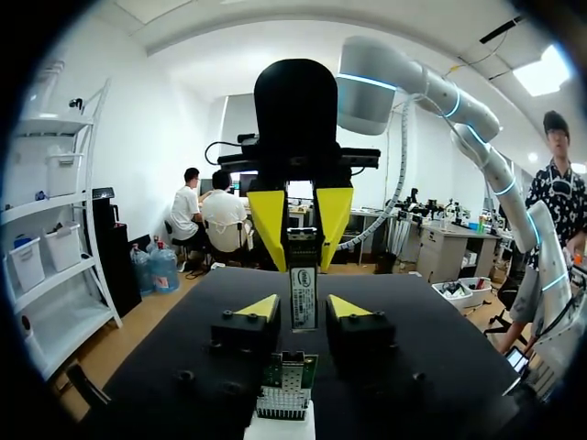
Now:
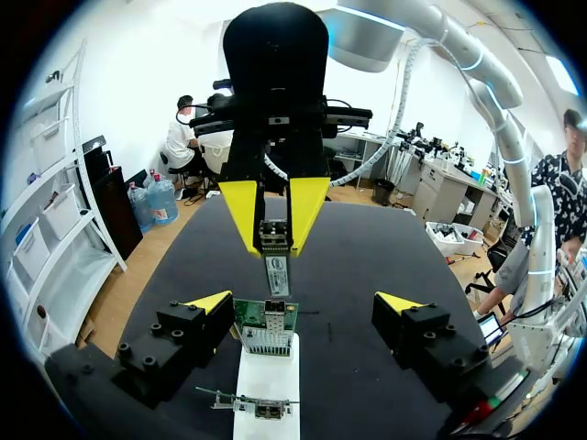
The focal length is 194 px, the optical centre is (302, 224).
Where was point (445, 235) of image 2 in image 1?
[452, 292]
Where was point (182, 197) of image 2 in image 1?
[184, 270]
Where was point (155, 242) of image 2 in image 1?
[154, 308]
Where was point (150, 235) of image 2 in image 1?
[150, 300]
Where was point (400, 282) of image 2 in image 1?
[415, 339]
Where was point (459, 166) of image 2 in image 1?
[457, 221]
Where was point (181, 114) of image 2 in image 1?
[187, 186]
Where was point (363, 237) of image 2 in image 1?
[372, 304]
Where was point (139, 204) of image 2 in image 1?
[141, 268]
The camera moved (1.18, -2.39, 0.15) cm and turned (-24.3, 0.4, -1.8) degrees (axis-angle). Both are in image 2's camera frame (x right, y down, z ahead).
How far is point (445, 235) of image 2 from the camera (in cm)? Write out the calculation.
Same point in image 1: (452, 292)
Lens distortion: too large to triangulate
Estimated depth ≈ 152.0 cm
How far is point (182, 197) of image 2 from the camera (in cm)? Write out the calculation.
Same point in image 1: (184, 270)
Lens distortion: too large to triangulate
Estimated depth ≈ 201.2 cm
